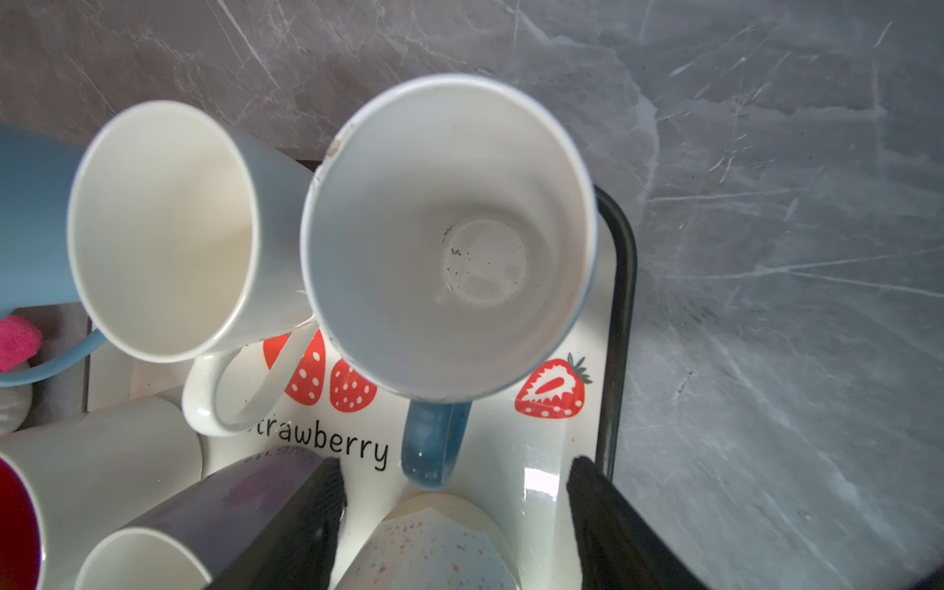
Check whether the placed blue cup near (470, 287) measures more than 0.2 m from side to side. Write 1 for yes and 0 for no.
0
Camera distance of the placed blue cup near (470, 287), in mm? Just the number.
186
